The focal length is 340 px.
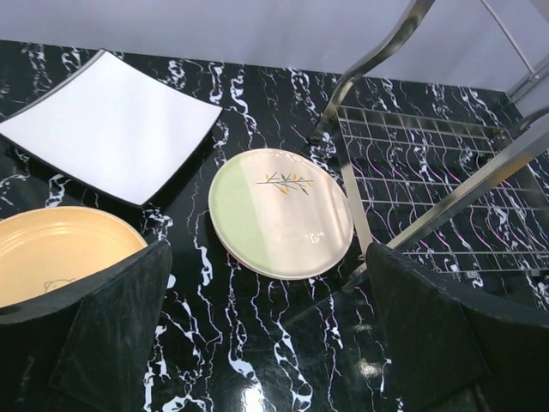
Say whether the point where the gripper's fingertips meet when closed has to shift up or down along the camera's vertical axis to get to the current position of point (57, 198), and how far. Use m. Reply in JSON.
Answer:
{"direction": "up", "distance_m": 0.033}

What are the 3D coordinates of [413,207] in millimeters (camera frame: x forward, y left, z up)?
(574, -236, 3)

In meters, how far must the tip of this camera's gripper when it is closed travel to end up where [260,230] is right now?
0.316

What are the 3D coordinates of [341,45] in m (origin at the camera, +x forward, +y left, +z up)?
(0.653, -0.130, 0.322)

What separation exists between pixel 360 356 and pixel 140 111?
45.8cm

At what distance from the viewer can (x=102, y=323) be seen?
0.088m

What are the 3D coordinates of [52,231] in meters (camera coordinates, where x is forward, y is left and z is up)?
(0.382, 0.257, -0.026)

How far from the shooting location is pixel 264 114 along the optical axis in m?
0.592

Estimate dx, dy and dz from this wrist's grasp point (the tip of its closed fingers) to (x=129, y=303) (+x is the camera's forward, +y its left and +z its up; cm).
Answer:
(-4.5, 4.4, -1.0)

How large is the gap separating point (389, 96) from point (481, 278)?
1.350 ft

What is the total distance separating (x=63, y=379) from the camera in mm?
72

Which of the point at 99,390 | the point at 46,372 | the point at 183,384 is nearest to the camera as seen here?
the point at 46,372

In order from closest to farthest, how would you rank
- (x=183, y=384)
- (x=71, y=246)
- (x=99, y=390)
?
(x=99, y=390) < (x=183, y=384) < (x=71, y=246)

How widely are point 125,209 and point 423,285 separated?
417 millimetres

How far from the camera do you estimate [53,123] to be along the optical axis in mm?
439

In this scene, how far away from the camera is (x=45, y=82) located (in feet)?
1.650

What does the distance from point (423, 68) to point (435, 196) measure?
1.110ft

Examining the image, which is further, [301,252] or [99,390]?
[301,252]

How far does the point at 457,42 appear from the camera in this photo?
2.334 feet

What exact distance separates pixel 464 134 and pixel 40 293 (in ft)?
2.613

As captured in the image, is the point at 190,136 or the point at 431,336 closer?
the point at 431,336

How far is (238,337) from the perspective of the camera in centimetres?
39.5

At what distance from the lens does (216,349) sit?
0.382 m

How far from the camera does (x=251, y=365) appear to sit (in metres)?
0.383

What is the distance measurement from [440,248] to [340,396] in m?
0.292

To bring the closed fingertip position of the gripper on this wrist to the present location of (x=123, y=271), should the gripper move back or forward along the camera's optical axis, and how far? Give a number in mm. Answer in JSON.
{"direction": "back", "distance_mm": 44}
